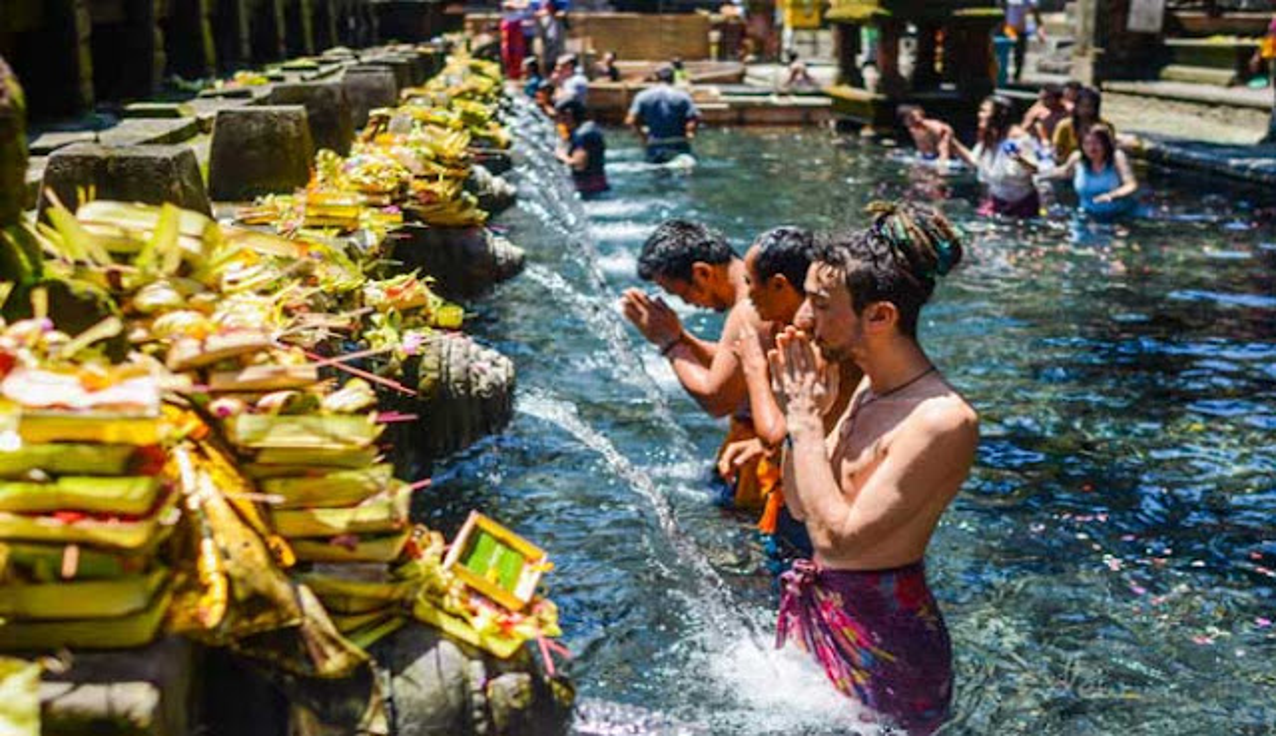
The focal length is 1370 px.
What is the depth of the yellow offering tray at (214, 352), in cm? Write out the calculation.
Endpoints: (165, 358), (275, 340)
Actual size ≈ 23.7 cm
Size in pixels = √((275 - 165)² + (358 - 340)²) = 111 px
Depth = focal length · actual size / size in pixels = 1370 · 23.7 / 111 = 292.5 cm
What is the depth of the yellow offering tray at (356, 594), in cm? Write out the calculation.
Endpoints: (300, 579), (413, 589)
Actual size ≈ 24.2 cm
Size in pixels = √((413 - 300)² + (589 - 579)²) = 113 px
Depth = focal length · actual size / size in pixels = 1370 · 24.2 / 113 = 293.4 cm
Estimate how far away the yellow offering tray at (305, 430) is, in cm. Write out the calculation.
Endpoints: (229, 430), (382, 430)
Actual size ≈ 31.9 cm
Size in pixels = 382 - 229 = 153 px
Depth = focal length · actual size / size in pixels = 1370 · 31.9 / 153 = 285.6 cm
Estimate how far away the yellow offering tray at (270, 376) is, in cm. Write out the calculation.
Endpoints: (208, 382), (318, 374)
Actual size ≈ 23.4 cm
Size in pixels = √((318 - 208)² + (382 - 374)²) = 110 px
Depth = focal length · actual size / size in pixels = 1370 · 23.4 / 110 = 291.4 cm
